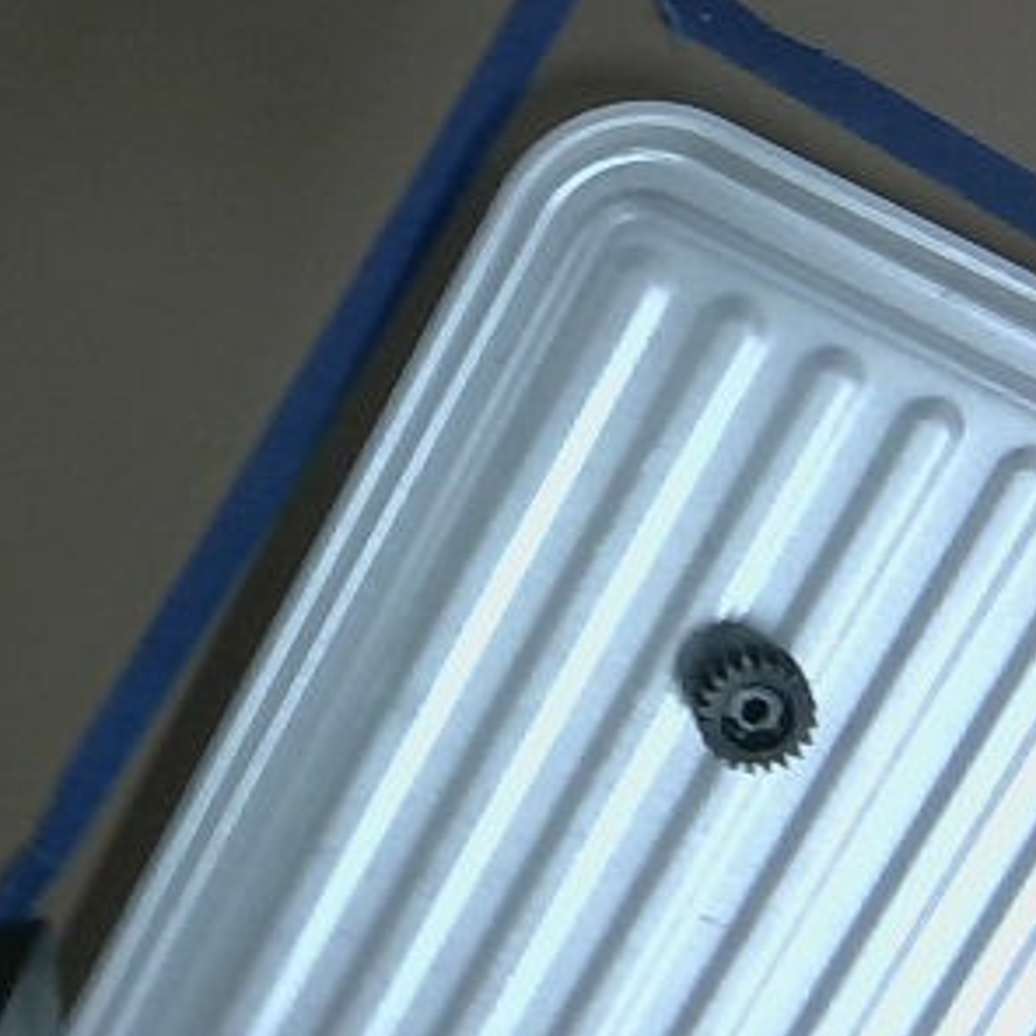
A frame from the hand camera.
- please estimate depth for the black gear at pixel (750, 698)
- I'd estimate 29.3 centimeters.
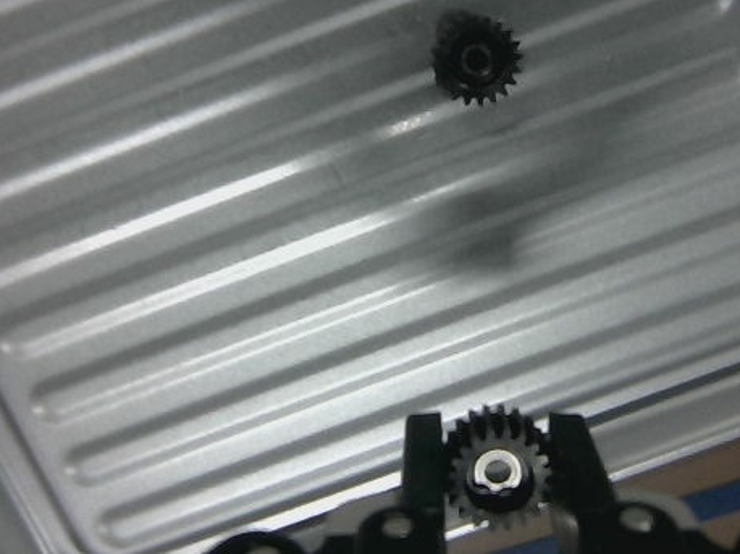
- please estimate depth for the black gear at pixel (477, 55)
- I'd estimate 17.4 centimeters.
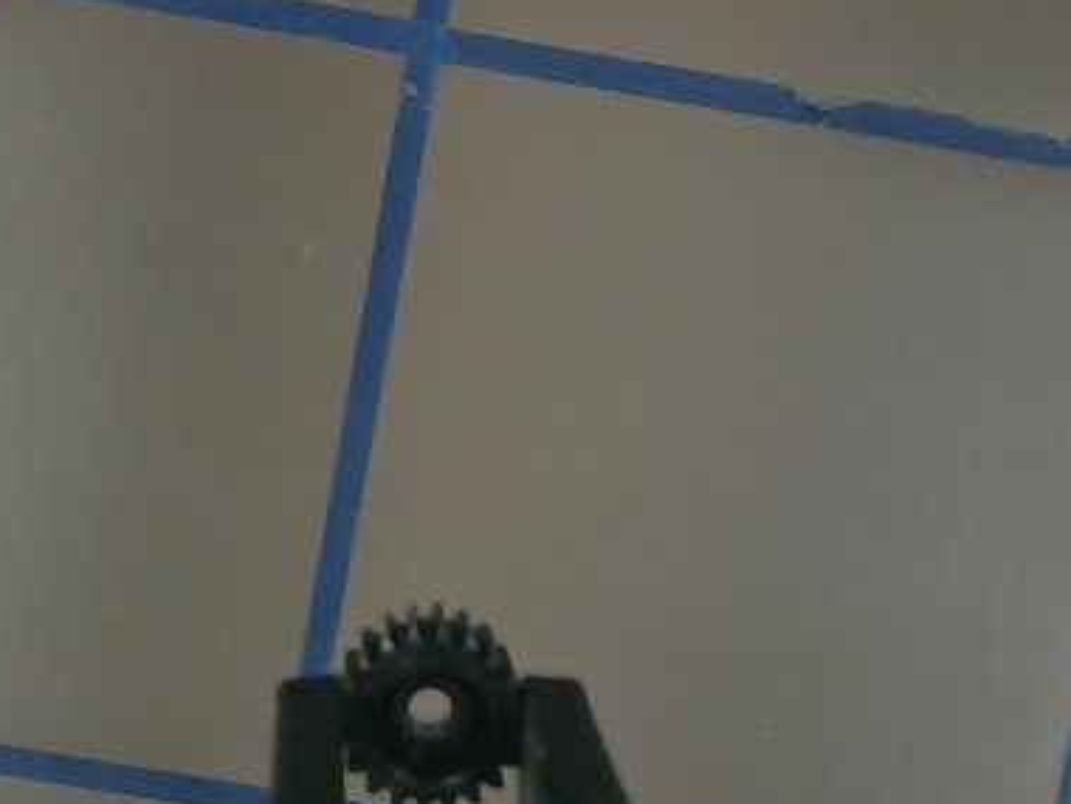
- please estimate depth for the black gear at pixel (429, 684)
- I'd estimate 15.4 centimeters.
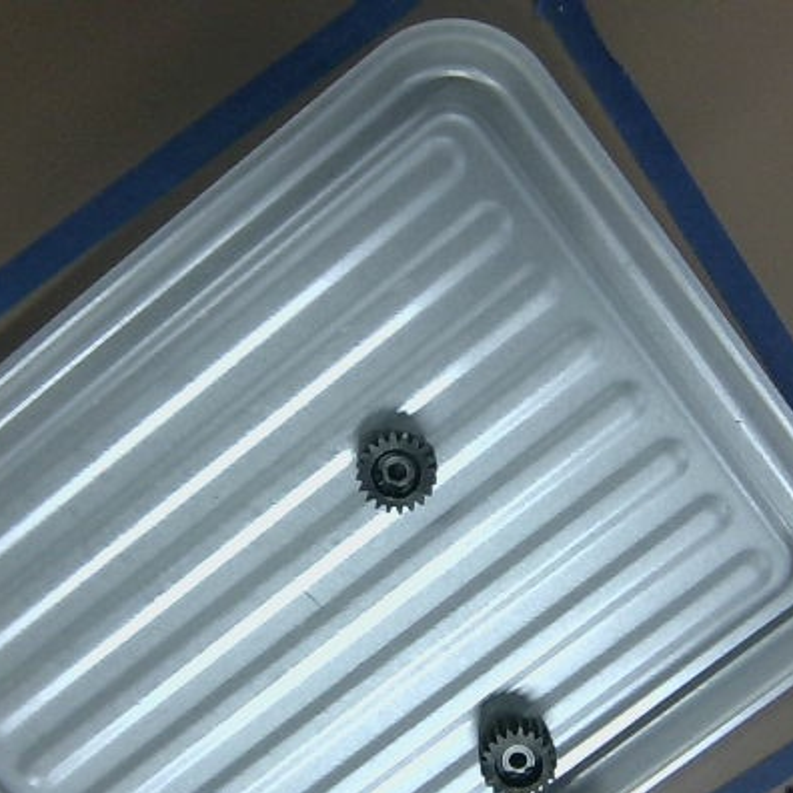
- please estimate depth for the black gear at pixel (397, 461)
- I'd estimate 24.3 centimeters.
